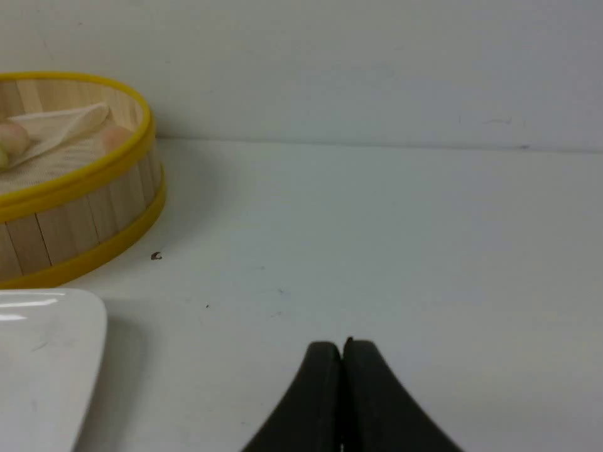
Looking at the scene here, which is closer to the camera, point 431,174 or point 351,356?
point 351,356

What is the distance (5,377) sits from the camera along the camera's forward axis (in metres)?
0.309

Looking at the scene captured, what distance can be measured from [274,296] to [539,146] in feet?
1.072

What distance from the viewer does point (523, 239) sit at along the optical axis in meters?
0.416

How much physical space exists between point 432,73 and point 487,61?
0.049m

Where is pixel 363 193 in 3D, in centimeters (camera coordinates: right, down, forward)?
(5.3, -2.8, 48.2)

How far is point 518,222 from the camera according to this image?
43.7 centimetres

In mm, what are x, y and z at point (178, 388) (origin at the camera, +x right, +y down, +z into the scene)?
(-65, 87, 306)

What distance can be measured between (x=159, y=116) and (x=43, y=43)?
0.120m

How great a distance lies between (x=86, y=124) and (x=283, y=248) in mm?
230

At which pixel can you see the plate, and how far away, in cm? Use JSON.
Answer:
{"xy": [34, 333], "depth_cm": 33.1}

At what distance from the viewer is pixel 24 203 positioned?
0.350 metres

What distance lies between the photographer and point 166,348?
0.331 metres

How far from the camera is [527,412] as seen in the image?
283 mm

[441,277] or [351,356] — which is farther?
[441,277]

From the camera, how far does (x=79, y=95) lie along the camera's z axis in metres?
0.527

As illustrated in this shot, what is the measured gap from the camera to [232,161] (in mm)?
540

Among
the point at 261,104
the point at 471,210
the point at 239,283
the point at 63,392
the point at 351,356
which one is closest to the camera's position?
the point at 351,356

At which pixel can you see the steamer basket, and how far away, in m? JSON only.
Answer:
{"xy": [34, 226], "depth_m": 0.359}
